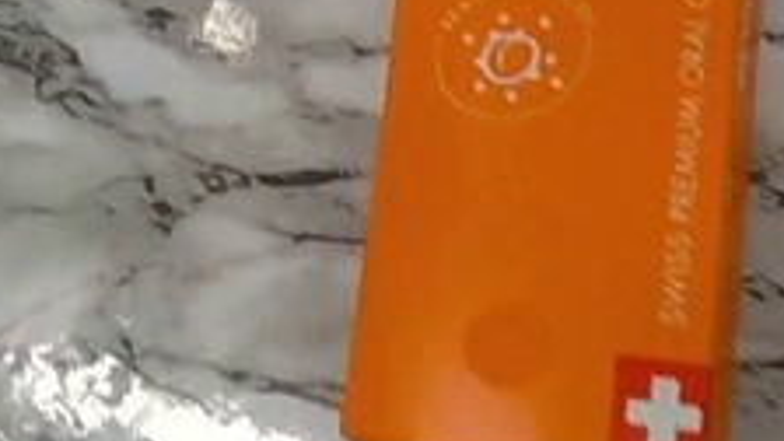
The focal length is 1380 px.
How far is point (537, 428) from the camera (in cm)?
12.6
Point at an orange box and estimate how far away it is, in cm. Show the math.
Position in the image: (554, 267)
Endpoints: (399, 6), (756, 31)
Apparent size = sqrt((756 - 399)^2 + (31 - 6)^2) = 358 px
Physical size: about 3.6 cm
Depth = focal length * physical size / apparent size = 1380 * 3.6 / 358 = 13.9 cm
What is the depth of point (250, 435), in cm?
16.7
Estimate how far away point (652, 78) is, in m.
0.134
